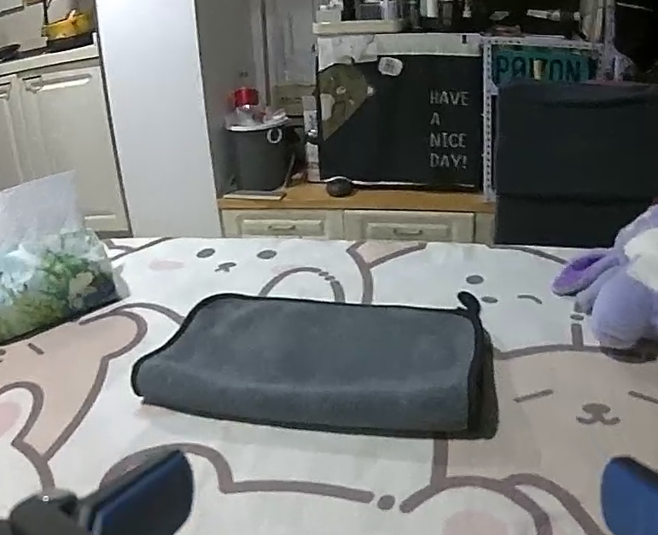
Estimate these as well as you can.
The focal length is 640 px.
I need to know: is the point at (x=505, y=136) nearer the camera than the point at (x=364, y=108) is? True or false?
true
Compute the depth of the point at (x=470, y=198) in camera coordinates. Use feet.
7.4
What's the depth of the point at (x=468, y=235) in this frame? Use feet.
7.4
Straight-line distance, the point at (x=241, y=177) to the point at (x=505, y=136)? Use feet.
4.6
